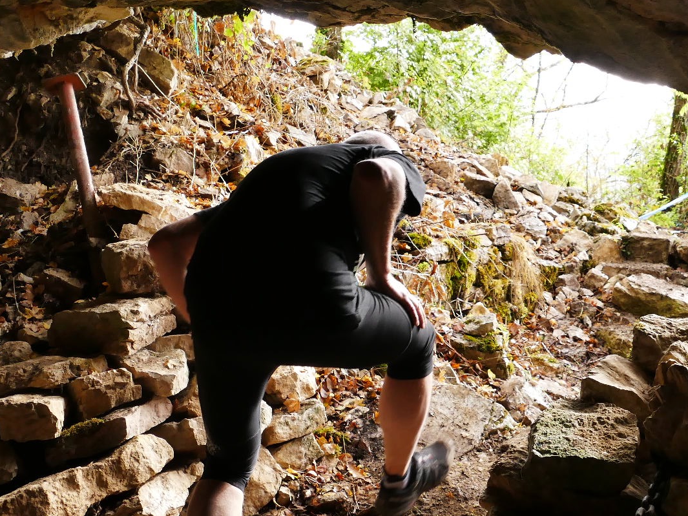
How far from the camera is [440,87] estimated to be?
8763 mm

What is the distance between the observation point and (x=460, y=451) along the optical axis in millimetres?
3923

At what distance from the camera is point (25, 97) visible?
4.49 metres

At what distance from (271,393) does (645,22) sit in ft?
8.99

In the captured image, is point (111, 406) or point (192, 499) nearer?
point (192, 499)

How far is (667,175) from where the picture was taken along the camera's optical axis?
10.3 m

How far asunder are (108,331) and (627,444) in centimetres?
241

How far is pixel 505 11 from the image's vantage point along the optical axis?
76.7 inches

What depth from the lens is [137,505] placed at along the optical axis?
319 cm

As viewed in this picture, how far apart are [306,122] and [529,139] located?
18.2 feet

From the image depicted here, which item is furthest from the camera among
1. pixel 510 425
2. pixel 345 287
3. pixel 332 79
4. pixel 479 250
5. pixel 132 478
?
pixel 332 79

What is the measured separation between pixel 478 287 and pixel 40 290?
317 centimetres

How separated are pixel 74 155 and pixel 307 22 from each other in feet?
6.63

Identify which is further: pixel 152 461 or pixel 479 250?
pixel 479 250

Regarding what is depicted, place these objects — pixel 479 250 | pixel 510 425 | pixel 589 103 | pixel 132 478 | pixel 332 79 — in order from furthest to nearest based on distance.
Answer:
1. pixel 589 103
2. pixel 332 79
3. pixel 479 250
4. pixel 510 425
5. pixel 132 478

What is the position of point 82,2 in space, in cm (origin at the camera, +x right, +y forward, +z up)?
(-82, 238, 80)

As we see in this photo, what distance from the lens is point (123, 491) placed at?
324 centimetres

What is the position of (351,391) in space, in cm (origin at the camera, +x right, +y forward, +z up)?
(5, 425, -80)

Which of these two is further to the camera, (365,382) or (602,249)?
(602,249)

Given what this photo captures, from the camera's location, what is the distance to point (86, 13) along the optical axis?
267 cm

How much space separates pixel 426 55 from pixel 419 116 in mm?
911

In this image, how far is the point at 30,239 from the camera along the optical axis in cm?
408

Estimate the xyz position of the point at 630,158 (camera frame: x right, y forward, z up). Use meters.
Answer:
(4.36, 10.73, 1.50)
